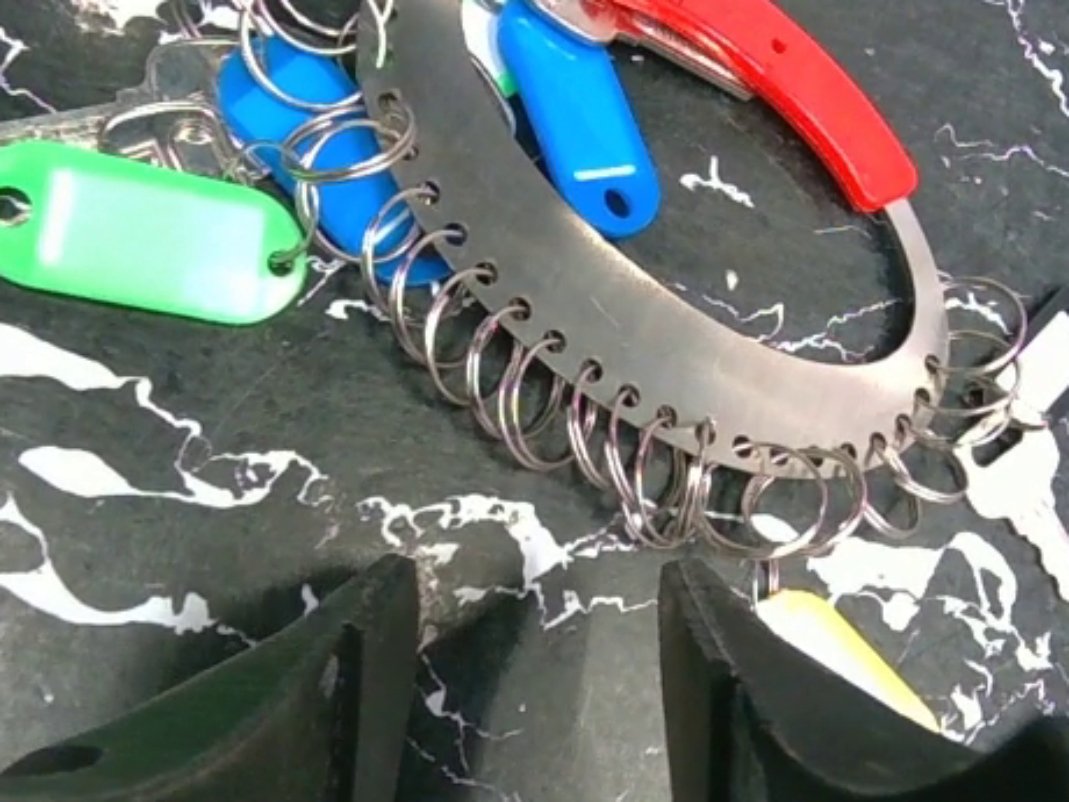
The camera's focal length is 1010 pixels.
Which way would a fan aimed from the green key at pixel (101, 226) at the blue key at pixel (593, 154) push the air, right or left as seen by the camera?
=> right
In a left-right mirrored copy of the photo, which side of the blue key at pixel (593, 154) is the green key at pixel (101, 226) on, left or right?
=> right
